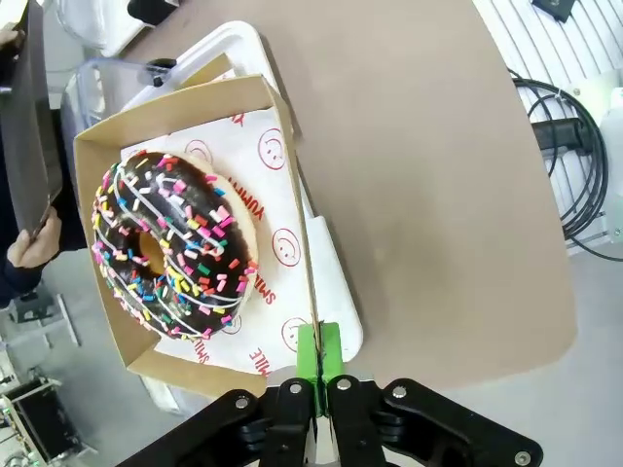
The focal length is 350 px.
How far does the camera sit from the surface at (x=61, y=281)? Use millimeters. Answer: 2486 millimeters
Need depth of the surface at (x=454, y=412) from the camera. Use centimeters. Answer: 8.5 centimeters
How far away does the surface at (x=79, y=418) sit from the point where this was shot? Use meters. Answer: 3.142 meters
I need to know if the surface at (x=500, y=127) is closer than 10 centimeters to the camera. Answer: no
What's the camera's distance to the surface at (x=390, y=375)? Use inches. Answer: 16.4 inches
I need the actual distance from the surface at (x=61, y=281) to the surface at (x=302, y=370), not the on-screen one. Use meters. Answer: 3.203 meters
